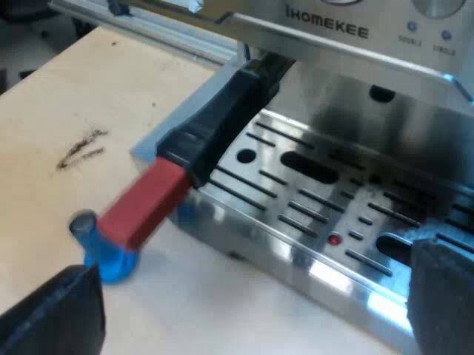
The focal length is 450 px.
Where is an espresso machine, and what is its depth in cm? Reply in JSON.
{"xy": [351, 169], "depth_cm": 39.1}
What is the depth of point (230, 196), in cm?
39.1
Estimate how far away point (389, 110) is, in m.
0.360
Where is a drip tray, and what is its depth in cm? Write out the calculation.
Pixel: (328, 216)
Opposite edges: (294, 287), (369, 152)
Span in pixels = √((369 - 294)² + (287 - 152)²) = 154 px
Physical span ≈ 13.5 cm
Distance = focal length · physical span / span in pixels = 450 · 13.5 / 154 = 39.4 cm
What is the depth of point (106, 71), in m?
0.621
